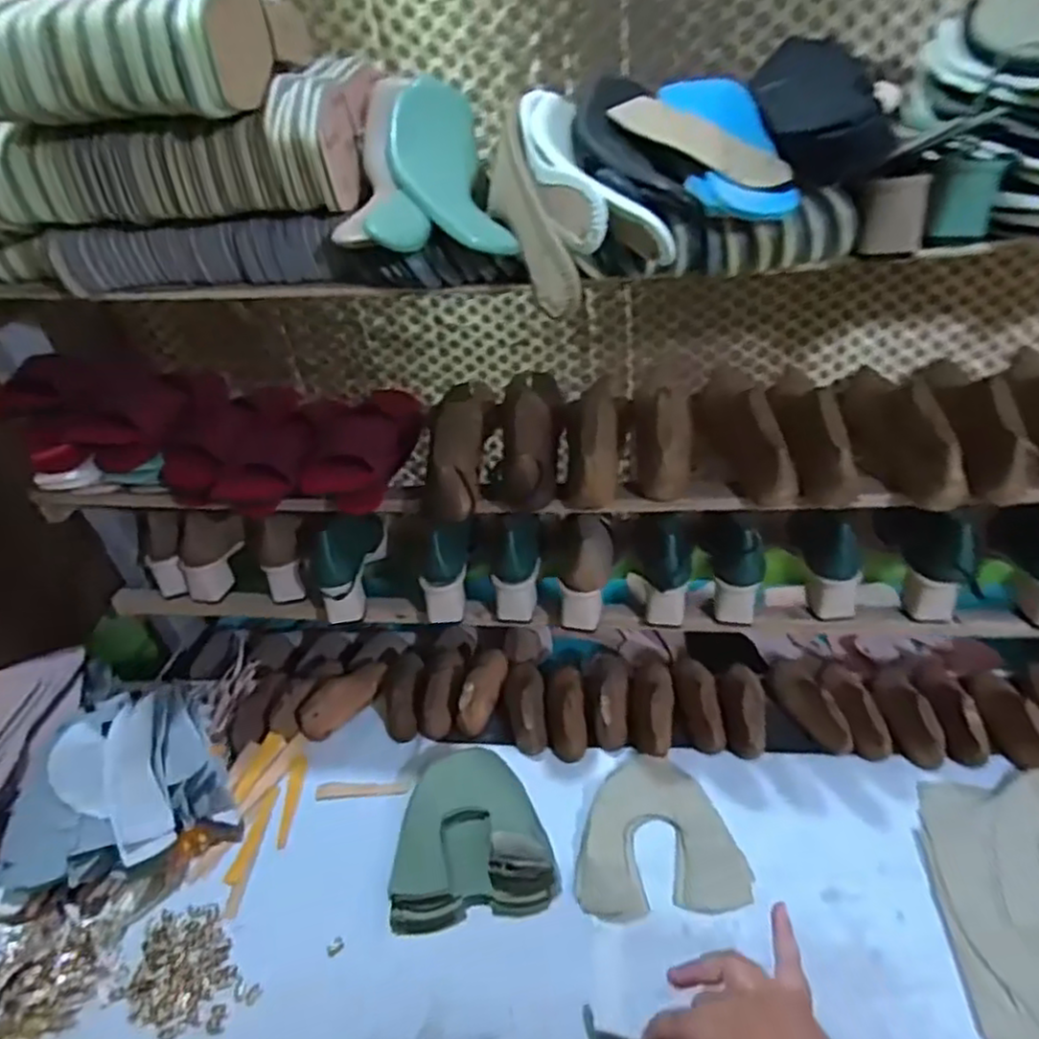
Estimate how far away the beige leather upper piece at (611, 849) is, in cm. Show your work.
Opposite edges: (574, 876), (753, 876)
Physical span ≈ 19.7 cm
Span in the image = 753 − 574 = 179 px
Focal length ≈ 690 px
Depth = focal length × physical span ÷ span in the image = 690 × 19.7 ÷ 179 = 75.9 cm
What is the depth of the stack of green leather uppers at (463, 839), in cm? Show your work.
Opposite edges: (453, 750), (453, 924)
Physical span ≈ 19.2 cm
Span in the image = 924 − 750 = 174 px
Depth = focal length × physical span ÷ span in the image = 690 × 19.2 ÷ 174 = 76.1 cm
